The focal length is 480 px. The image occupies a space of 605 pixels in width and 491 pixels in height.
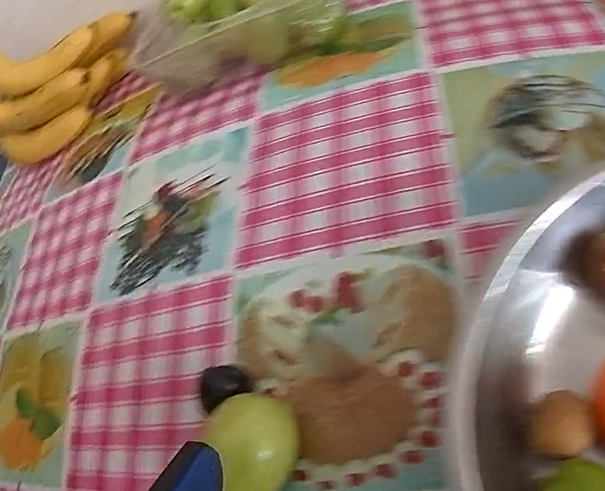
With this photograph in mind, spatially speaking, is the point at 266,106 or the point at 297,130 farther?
the point at 266,106

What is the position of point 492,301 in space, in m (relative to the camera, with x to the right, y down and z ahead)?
(0.068, 0.020, 0.163)

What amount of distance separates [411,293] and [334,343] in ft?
0.139

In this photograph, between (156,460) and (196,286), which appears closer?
(156,460)

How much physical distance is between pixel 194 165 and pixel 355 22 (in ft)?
0.573

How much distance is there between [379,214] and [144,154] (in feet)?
0.736

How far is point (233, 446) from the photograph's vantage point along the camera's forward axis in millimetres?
175

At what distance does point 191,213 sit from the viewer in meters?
0.313

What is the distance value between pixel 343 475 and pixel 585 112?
0.749ft

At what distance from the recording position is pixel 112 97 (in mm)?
493

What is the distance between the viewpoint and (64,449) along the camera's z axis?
26.1 cm

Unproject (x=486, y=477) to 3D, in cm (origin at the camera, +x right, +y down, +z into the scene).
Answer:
(5.9, 7.7, 13.8)

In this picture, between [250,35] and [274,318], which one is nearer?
[274,318]

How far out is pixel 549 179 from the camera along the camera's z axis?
0.707 feet

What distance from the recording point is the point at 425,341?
0.654 ft

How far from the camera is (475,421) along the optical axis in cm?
14.7

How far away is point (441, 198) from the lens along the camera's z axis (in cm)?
23.5
